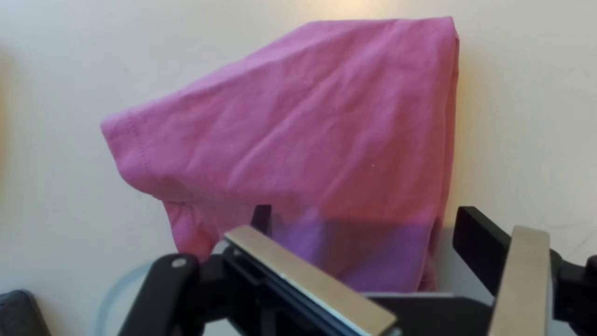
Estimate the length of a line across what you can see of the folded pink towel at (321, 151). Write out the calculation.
Actual span ≈ 18.9 cm
Edges: (109, 147), (452, 155)
Apparent span = √((452 - 109)² + (155 - 147)²) = 343 px
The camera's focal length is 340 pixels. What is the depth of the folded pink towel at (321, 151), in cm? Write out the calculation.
Distance = focal length · actual span / apparent span = 340 · 18.9 / 343 = 18.7 cm
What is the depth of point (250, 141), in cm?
17.8
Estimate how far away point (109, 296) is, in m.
0.265
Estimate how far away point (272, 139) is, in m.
0.176
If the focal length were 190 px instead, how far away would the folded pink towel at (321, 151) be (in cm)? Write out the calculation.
Distance = focal length · actual span / apparent span = 190 · 18.9 / 343 = 10.5 cm
